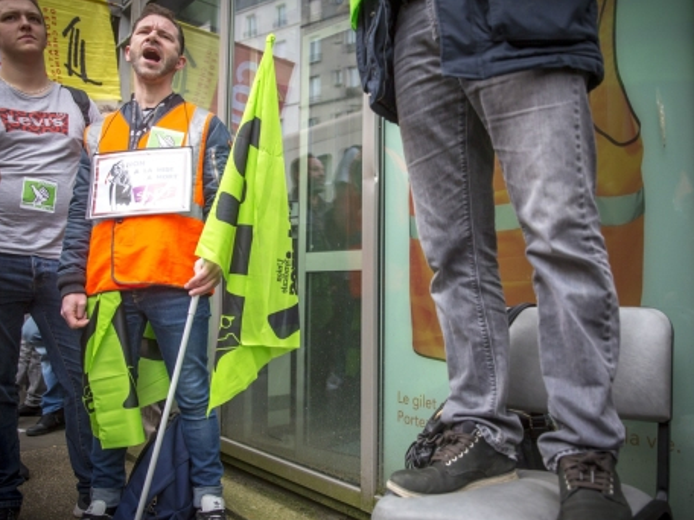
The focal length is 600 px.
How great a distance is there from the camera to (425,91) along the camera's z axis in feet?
3.95

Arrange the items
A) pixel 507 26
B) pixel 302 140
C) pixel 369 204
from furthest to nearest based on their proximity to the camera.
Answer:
pixel 302 140, pixel 369 204, pixel 507 26

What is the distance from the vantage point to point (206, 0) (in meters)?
3.79

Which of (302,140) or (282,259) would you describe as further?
(302,140)

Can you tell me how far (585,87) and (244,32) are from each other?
2.72 metres

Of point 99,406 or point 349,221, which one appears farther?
point 349,221

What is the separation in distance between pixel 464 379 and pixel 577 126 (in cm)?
51

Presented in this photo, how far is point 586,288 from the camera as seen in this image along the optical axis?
3.16 ft

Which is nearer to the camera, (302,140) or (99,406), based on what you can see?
(99,406)

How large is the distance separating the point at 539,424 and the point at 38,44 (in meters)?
2.45

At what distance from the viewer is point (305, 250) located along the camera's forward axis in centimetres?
285

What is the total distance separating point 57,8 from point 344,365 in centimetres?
365

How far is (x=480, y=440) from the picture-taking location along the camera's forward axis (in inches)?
43.2

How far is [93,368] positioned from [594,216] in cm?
182

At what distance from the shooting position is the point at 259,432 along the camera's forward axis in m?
3.05

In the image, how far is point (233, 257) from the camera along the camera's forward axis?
1.99m

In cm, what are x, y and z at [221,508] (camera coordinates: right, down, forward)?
(-44, 88, 215)

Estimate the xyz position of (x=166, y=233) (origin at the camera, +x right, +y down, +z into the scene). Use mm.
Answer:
(-627, -93, 2153)

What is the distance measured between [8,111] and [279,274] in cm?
138

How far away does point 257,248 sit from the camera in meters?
2.03

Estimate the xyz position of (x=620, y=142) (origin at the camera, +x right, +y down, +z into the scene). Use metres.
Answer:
(0.76, -0.33, 1.64)

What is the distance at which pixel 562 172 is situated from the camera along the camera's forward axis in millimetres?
985

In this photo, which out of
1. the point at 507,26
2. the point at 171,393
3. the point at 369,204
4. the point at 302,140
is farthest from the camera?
the point at 302,140
